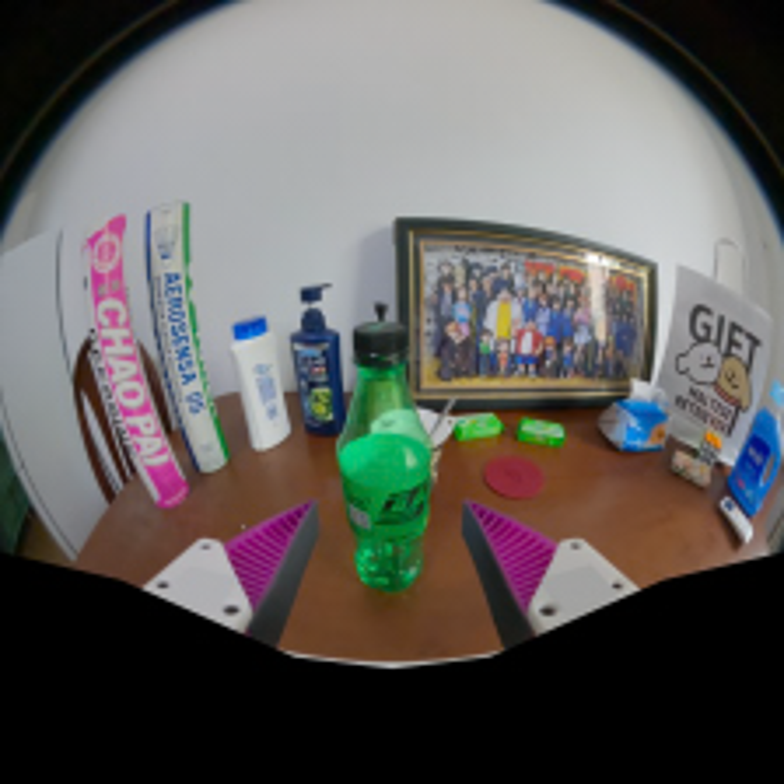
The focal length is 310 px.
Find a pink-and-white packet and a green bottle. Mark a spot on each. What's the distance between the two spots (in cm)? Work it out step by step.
Pink-and-white packet: pixel (134, 435), depth ≈ 26.9 cm
Green bottle: pixel (386, 446), depth ≈ 18.0 cm
Offset in the image plane ≈ 31.4 cm
Depth offset = 26.9 - 18.0 = 8.9 cm
Straight-line distance = √(offset in the image plane² + depth offset²) = √(31.4² + 8.9²) = 32.6 cm
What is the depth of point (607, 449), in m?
0.43
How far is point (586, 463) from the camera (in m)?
0.41
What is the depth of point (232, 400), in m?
0.63
